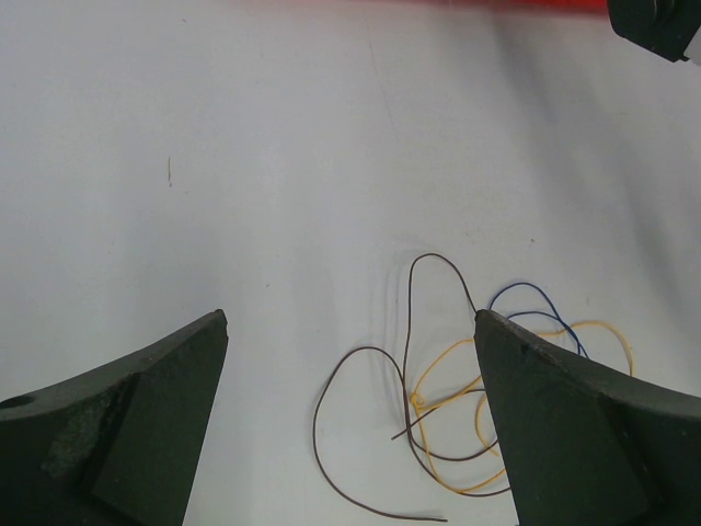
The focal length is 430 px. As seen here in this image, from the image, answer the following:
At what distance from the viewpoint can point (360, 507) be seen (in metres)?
0.333

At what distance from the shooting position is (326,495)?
12.95 inches

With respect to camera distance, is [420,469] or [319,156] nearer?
[420,469]

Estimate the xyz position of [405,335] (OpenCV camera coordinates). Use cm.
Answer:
(4.4, 5.9, 36.7)

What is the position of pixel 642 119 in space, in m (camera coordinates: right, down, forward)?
(0.326, -0.166, 0.479)

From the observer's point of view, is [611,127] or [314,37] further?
[611,127]

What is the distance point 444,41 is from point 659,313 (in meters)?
0.356

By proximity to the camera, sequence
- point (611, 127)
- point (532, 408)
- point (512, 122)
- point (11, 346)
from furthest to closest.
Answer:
1. point (611, 127)
2. point (512, 122)
3. point (11, 346)
4. point (532, 408)

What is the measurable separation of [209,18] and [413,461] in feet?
1.392

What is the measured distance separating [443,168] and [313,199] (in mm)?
130

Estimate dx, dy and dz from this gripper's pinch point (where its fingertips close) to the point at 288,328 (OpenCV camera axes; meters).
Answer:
(-0.051, 0.032, 0.196)

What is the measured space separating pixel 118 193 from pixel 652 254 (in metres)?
0.513

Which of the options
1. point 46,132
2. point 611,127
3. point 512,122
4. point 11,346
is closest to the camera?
point 11,346

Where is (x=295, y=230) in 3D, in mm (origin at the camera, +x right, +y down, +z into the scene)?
(-50, -30, 362)

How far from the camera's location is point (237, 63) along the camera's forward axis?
0.379m

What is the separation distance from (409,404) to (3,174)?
36.1cm

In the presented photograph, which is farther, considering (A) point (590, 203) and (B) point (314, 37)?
(A) point (590, 203)

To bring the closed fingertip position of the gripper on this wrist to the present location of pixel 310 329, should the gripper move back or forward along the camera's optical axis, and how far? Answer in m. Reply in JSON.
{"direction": "forward", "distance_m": 0.200}

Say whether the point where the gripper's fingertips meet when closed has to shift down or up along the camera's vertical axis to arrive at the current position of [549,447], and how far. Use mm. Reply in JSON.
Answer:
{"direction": "down", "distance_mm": 22}

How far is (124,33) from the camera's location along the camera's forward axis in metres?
0.360

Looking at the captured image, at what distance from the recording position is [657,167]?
1.545 ft

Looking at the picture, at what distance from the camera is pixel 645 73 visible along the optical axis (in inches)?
19.45

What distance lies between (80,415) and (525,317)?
387 millimetres

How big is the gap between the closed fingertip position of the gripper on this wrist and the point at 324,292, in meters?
0.210

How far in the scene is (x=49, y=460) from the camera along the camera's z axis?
6.3cm

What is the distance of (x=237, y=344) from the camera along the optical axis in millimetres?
334

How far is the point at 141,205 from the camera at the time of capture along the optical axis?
1.104ft
